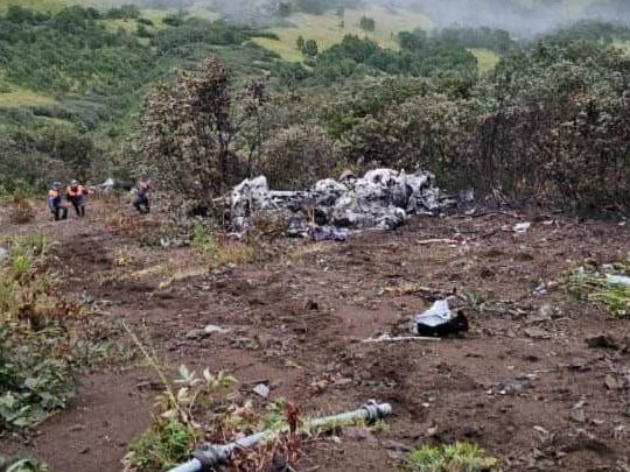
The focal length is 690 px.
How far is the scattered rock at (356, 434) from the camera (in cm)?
304.1
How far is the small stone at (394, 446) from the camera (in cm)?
294.8
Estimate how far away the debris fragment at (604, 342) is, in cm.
407.0
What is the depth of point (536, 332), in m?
4.494
